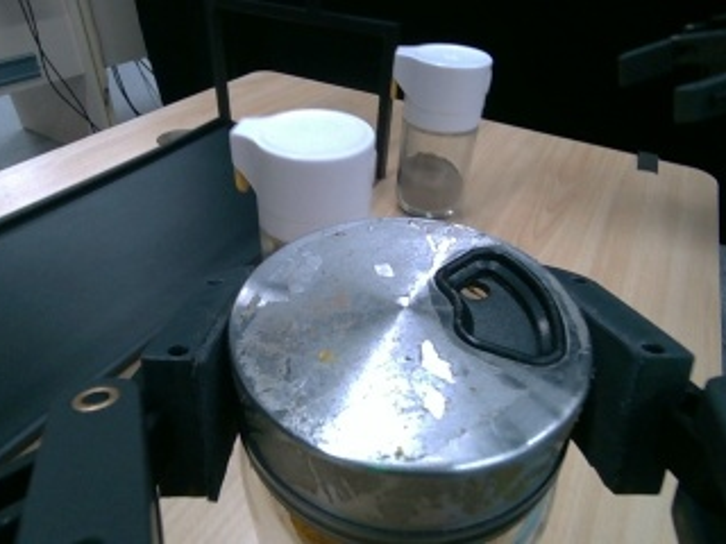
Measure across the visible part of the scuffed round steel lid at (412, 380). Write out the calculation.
Actual span: about 5.1 cm
Endpoints: (234, 380), (591, 380)
Apparent span = 591 - 234 = 357 px
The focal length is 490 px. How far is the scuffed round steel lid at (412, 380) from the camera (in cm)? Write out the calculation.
Depth = focal length * actual span / apparent span = 490 * 5.1 / 357 = 7.0 cm
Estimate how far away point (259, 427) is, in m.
0.069
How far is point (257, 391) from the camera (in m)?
0.070
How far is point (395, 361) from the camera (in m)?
0.073
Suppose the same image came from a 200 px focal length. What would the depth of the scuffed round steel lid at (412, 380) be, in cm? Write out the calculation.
Depth = focal length * actual span / apparent span = 200 * 5.1 / 357 = 2.9 cm
